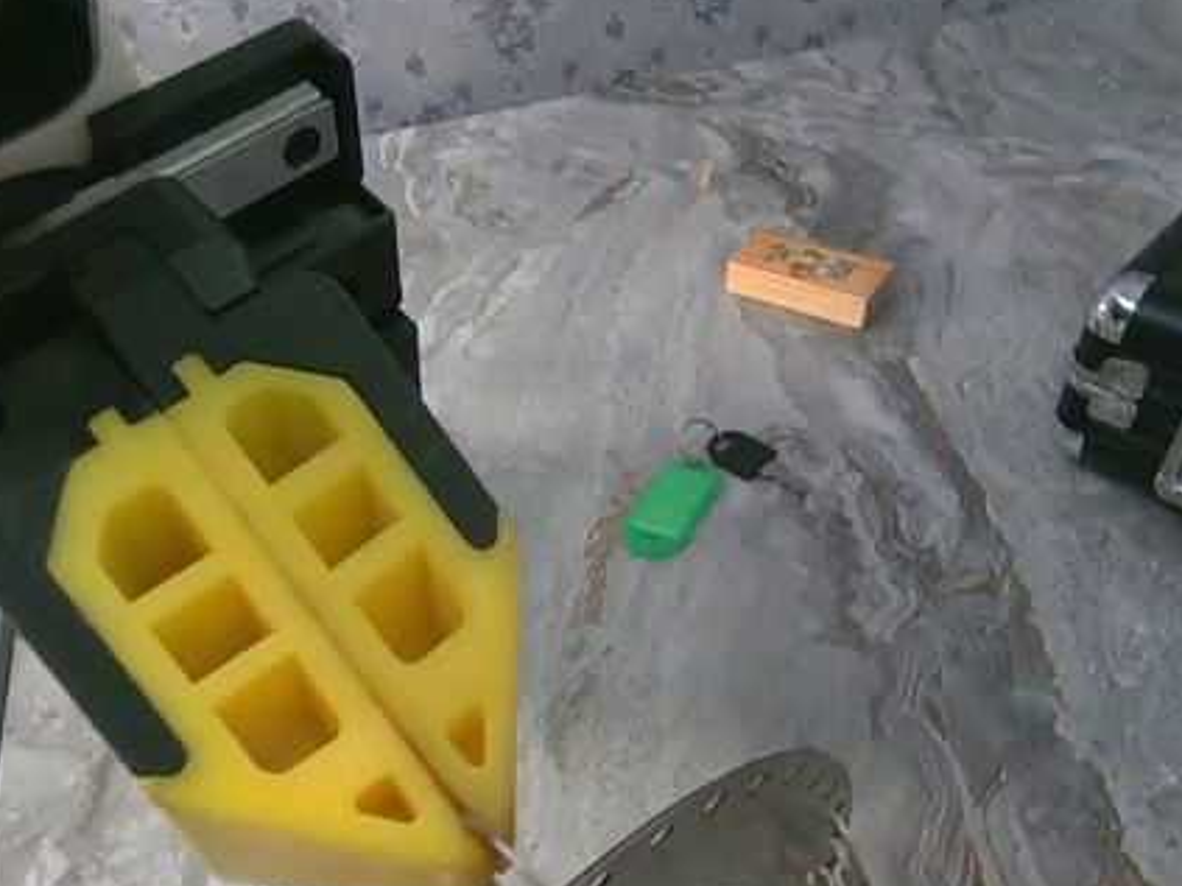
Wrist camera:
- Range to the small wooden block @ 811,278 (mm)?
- 431 mm
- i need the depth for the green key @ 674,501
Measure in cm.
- 37.1 cm
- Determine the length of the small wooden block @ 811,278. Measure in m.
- 0.060 m
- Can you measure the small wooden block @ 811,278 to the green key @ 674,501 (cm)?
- 12.8 cm
